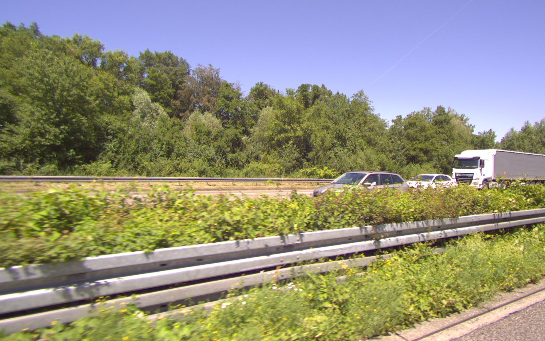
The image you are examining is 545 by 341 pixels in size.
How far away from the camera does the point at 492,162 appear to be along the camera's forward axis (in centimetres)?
3098

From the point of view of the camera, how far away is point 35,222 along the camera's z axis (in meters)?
2.96

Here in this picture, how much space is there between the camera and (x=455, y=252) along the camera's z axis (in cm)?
479

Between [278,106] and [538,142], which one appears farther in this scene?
[538,142]

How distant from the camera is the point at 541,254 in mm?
5205

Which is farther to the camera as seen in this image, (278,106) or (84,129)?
(278,106)

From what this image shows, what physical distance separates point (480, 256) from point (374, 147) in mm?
37343

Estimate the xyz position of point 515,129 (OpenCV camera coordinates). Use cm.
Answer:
(4646, -763, 6010)

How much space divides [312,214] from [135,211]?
2.14 metres

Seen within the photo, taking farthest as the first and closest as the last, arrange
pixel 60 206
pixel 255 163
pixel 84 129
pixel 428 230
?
pixel 255 163 > pixel 84 129 > pixel 428 230 > pixel 60 206

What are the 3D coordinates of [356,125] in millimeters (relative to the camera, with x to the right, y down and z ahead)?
(10462, -5336, 39025)

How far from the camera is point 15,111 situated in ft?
73.3

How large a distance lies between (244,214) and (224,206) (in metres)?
0.24

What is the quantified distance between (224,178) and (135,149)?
7.62 metres

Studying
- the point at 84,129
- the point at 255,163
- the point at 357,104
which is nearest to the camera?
the point at 84,129

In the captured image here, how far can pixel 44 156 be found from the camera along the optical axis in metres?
19.7

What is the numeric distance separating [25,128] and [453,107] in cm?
7493

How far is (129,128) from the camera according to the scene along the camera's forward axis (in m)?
26.7

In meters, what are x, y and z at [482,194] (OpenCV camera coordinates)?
(3.95, 0.43, 5.91)

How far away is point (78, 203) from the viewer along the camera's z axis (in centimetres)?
299

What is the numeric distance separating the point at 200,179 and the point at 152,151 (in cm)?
510

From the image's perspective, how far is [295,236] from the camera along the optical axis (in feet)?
11.5

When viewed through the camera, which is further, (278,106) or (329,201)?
(278,106)
